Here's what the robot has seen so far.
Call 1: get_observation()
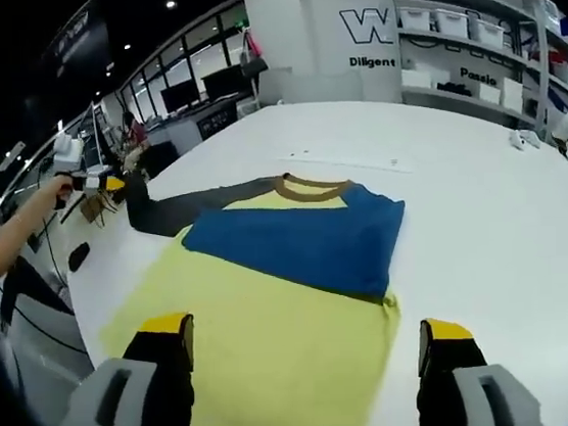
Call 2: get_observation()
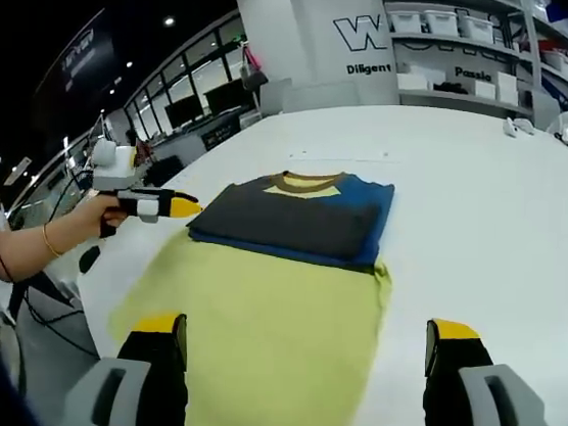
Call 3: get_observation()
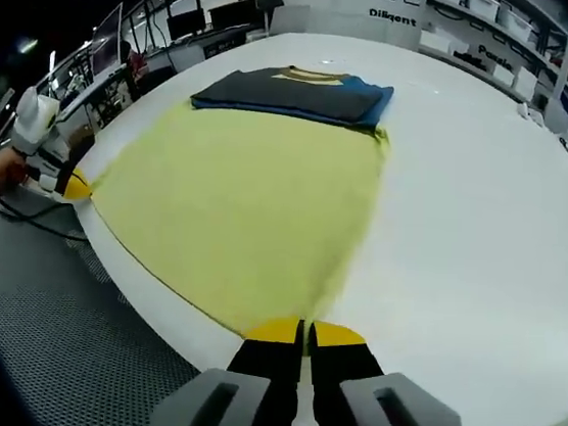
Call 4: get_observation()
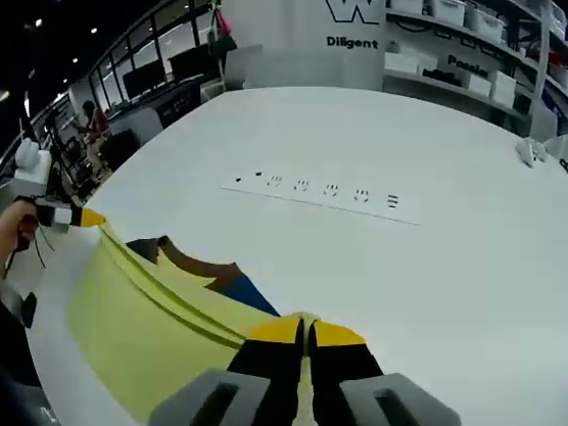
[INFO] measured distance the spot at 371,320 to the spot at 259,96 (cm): 75.9
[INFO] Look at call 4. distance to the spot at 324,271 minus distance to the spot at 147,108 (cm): -133.5
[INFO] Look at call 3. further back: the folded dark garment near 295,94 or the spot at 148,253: folded dark garment near 295,94
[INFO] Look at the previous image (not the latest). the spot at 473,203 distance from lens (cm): 16.2
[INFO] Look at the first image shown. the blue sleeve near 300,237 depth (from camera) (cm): 27.8
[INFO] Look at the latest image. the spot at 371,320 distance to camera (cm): 16.3
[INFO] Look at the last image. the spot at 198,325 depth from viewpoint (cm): 17.3
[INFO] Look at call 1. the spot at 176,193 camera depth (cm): 48.9
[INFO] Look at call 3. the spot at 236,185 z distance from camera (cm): 20.0
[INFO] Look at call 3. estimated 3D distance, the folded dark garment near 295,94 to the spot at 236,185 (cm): 19.3
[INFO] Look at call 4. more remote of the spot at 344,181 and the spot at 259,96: spot at 259,96
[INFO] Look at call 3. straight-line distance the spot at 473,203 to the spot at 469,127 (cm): 20.9
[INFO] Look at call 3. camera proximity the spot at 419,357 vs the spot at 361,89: spot at 419,357
